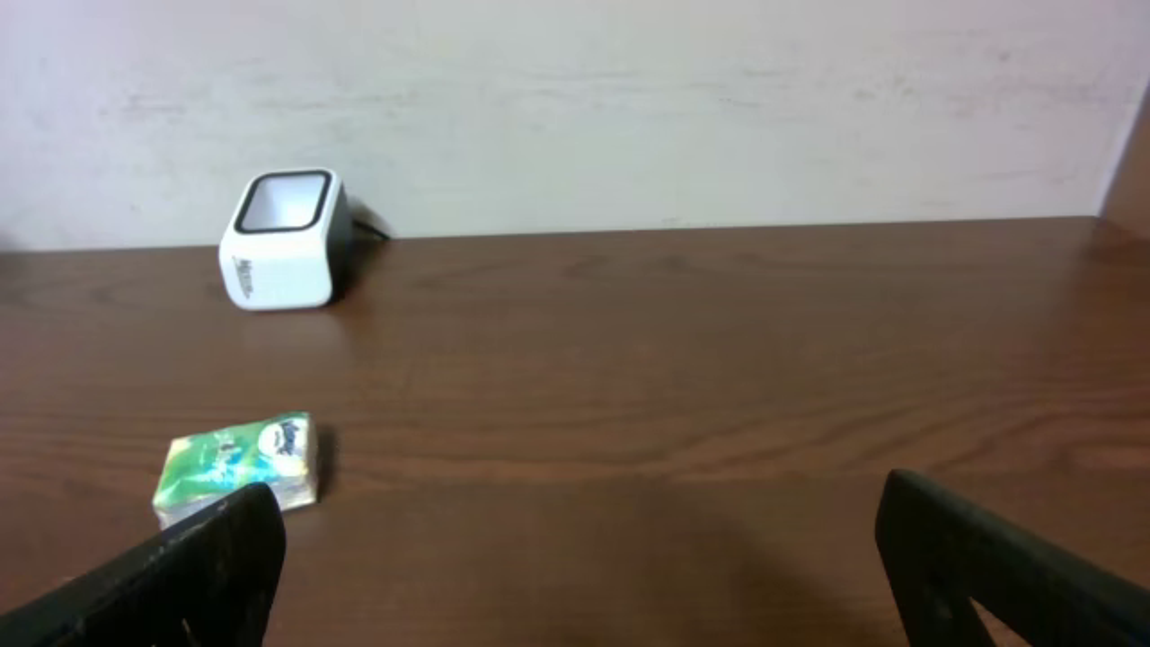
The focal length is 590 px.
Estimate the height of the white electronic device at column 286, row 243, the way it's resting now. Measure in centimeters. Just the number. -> 8.6
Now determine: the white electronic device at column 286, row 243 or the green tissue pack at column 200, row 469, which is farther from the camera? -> white electronic device
